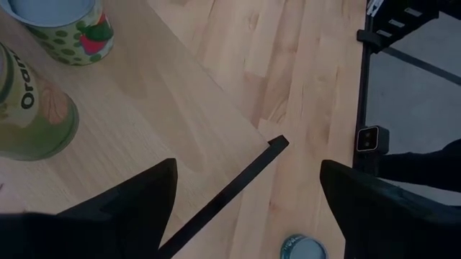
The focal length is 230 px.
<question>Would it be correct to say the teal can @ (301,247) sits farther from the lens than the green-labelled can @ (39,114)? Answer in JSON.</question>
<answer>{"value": "yes"}</answer>
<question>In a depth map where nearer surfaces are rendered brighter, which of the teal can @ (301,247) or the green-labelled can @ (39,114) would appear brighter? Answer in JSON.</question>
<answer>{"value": "the green-labelled can"}</answer>
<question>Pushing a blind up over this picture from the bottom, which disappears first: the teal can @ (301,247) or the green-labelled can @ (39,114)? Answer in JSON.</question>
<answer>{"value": "the teal can"}</answer>
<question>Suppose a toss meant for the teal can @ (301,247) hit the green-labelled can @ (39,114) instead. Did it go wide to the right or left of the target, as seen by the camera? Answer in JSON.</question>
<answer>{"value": "left"}</answer>
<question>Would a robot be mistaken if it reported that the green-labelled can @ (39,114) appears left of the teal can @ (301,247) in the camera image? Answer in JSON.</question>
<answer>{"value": "no"}</answer>
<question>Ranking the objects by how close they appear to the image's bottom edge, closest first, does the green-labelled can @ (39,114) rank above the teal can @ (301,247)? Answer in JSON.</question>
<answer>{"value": "no"}</answer>
